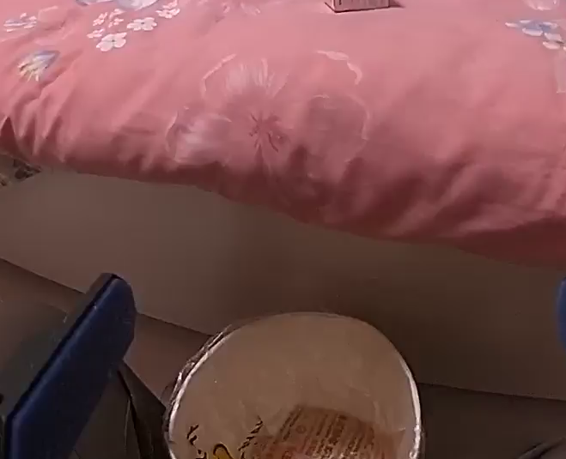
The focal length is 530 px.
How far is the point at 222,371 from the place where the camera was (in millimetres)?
563

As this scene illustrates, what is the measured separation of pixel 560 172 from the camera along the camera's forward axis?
308 millimetres

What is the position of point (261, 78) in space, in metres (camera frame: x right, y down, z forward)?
(-0.017, -0.111, 0.378)

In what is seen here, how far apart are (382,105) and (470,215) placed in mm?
97

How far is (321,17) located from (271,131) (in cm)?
14.6

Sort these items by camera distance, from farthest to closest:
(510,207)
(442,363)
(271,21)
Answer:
(442,363) → (271,21) → (510,207)

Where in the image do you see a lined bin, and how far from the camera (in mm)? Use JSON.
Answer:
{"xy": [295, 449], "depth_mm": 725}

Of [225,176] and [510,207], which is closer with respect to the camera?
[510,207]

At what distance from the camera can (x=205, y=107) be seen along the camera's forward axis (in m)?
0.39

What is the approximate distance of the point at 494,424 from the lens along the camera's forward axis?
27.78 inches

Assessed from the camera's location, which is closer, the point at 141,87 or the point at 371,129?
the point at 371,129

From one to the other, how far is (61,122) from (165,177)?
12.2cm

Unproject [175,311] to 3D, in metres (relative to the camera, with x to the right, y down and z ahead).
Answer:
(-0.176, 0.136, 0.850)

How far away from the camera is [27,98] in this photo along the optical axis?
0.46 metres

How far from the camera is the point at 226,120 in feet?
1.25

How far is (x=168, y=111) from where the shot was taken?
1.308 feet

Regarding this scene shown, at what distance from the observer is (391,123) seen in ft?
1.13

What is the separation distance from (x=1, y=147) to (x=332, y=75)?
0.35 metres
